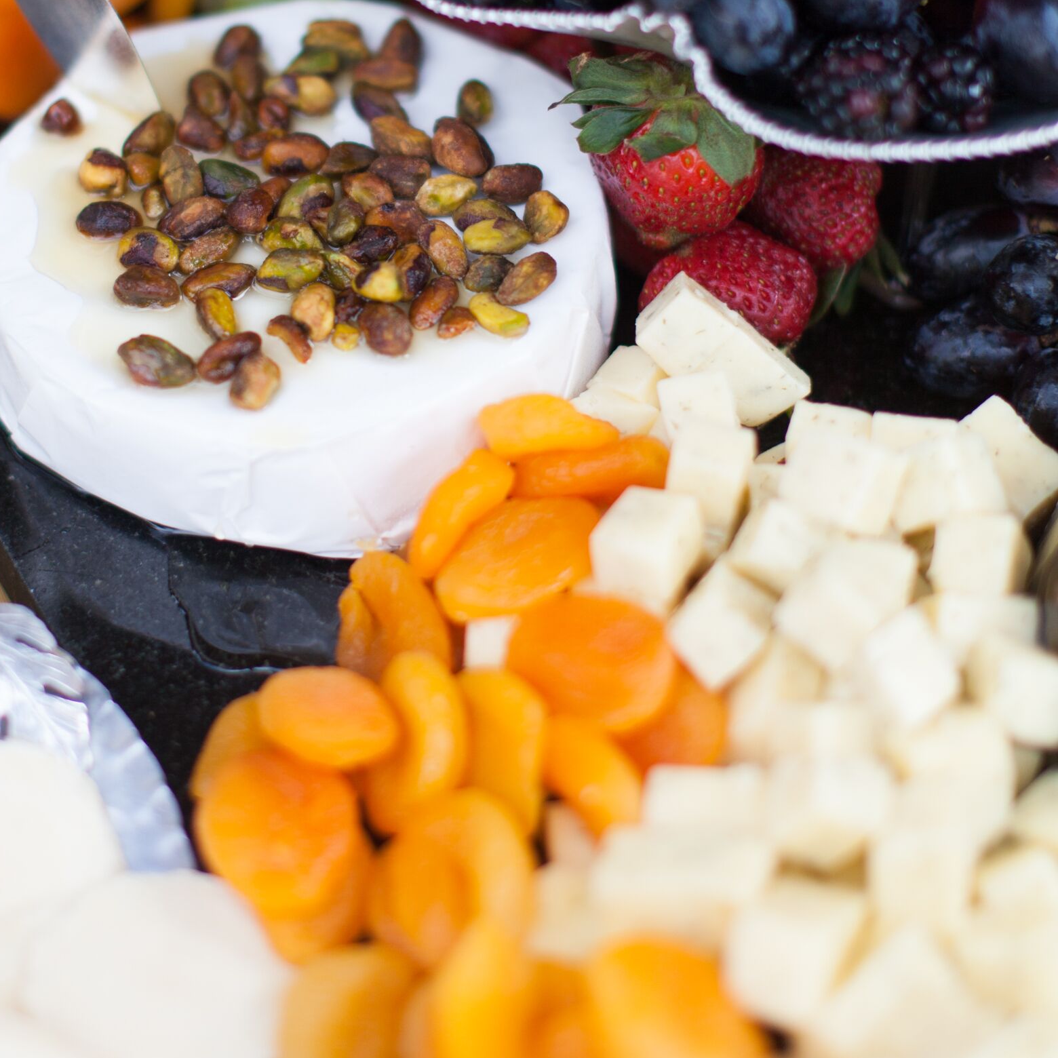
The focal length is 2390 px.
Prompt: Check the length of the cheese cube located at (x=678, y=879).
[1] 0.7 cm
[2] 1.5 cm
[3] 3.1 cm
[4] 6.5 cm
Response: [3] 3.1 cm

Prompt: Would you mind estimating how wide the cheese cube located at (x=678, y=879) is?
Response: 1.9 cm

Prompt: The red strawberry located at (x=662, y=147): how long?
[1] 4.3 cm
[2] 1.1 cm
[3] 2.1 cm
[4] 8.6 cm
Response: [1] 4.3 cm

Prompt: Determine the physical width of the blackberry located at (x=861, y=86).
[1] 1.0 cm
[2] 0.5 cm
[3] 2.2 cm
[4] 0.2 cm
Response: [3] 2.2 cm

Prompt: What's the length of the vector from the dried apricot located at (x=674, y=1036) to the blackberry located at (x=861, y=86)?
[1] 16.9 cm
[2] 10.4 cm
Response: [1] 16.9 cm

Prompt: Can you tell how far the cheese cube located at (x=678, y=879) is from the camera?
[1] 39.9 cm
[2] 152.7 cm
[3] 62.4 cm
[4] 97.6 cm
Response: [1] 39.9 cm

